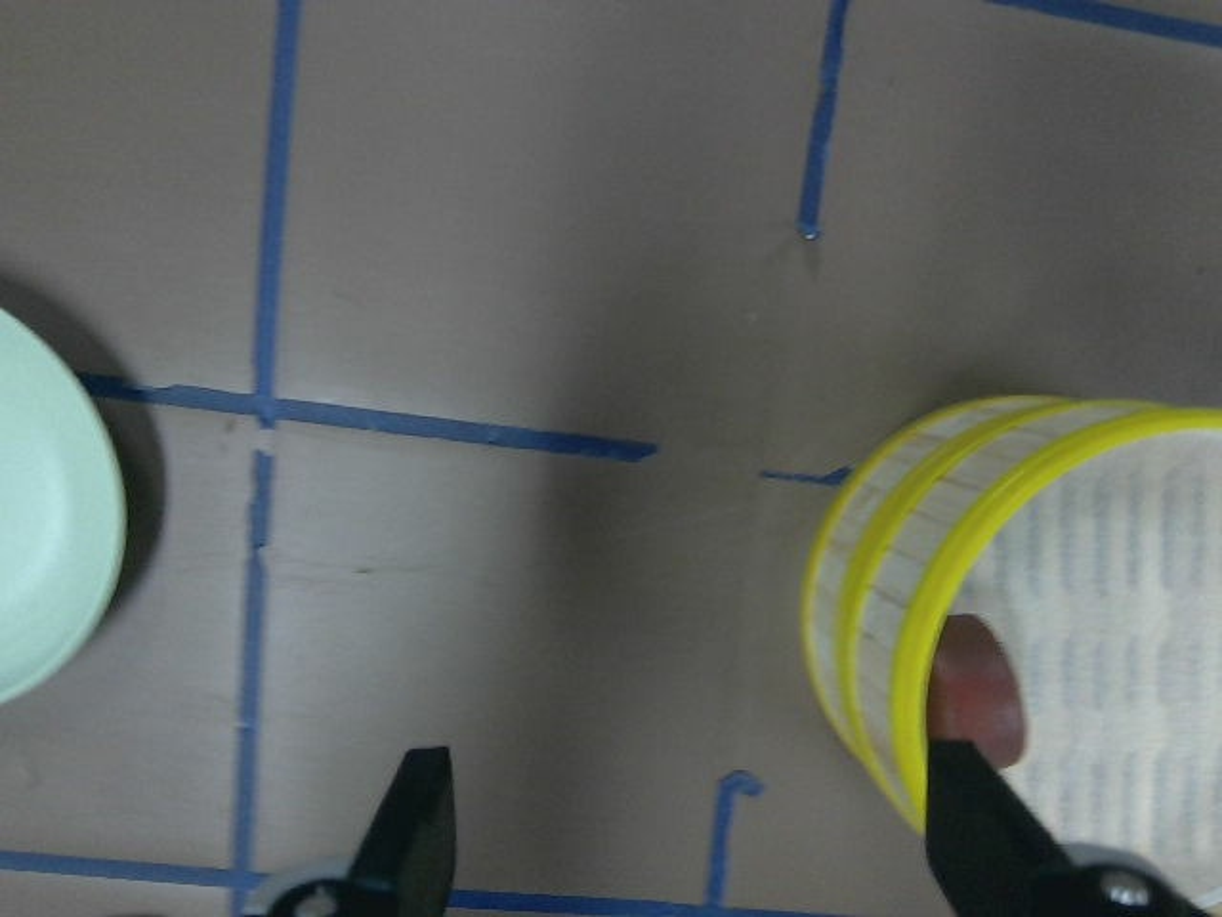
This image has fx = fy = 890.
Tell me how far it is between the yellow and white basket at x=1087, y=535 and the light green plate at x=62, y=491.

44.9 cm.

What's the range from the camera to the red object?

32.4 cm.

